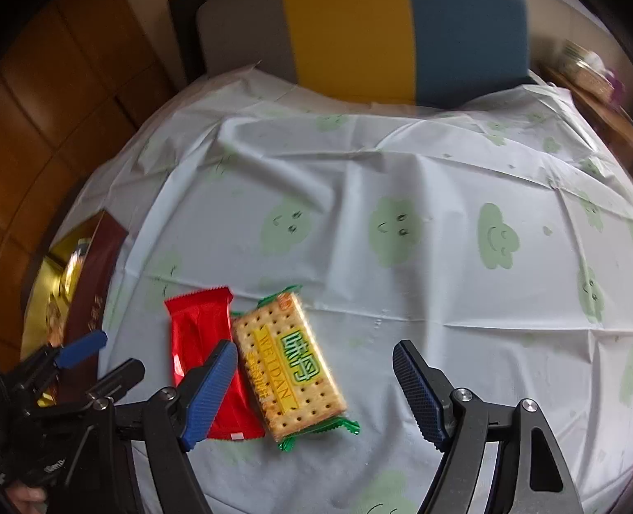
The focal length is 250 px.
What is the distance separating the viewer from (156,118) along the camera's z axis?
56.0 centimetres

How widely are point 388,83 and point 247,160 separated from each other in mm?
621

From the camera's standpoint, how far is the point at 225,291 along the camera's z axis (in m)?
0.18

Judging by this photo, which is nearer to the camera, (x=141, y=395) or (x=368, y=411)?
(x=368, y=411)

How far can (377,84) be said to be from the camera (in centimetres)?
62.8

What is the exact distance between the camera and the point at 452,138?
0.24m

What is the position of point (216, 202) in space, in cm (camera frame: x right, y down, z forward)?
(-10.7, -6.0, 25.1)

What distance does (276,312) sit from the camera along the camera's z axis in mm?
162

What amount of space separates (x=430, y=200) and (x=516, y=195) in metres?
0.10

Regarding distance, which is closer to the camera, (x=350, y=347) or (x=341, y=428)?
(x=341, y=428)

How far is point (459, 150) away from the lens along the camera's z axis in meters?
0.23

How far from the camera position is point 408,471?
10.5cm

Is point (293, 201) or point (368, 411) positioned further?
point (293, 201)

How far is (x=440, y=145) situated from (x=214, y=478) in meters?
0.37

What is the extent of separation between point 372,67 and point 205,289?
76.3 cm

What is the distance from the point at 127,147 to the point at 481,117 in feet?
3.08

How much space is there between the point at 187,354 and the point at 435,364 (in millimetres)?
173

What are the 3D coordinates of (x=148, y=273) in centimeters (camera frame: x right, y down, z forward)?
(-17.6, 1.4, 22.2)

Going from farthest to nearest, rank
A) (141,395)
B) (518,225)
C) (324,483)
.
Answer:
(518,225), (141,395), (324,483)

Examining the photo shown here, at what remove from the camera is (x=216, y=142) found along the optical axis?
30.7cm

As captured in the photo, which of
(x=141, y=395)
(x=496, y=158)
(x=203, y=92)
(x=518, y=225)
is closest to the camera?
(x=141, y=395)

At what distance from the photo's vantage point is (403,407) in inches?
5.11

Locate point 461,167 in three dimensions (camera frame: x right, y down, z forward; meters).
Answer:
(0.148, -0.094, 0.216)
